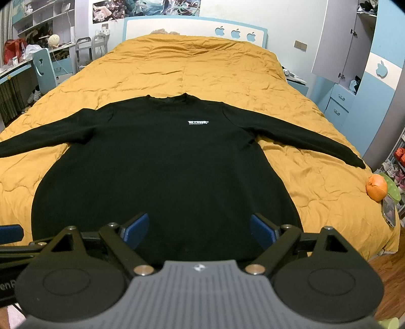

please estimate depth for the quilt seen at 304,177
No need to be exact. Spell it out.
Four hundred forty-four millimetres.
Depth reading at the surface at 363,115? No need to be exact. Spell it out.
One thousand two hundred six millimetres.
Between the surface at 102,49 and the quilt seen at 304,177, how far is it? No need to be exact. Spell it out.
Two thousand two hundred forty millimetres.
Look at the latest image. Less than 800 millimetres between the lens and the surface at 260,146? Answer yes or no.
Yes.
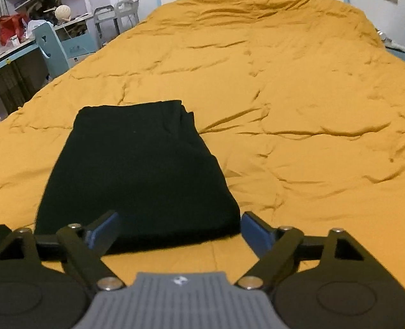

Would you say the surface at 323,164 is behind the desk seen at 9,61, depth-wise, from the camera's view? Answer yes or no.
No.
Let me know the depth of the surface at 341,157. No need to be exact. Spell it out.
Three hundred seventy-five millimetres.
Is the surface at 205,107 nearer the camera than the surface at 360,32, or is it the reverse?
The surface at 205,107.
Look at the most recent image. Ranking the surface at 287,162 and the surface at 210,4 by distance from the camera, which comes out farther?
The surface at 210,4.
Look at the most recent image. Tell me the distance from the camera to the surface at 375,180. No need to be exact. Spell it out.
Three hundred eighteen millimetres.
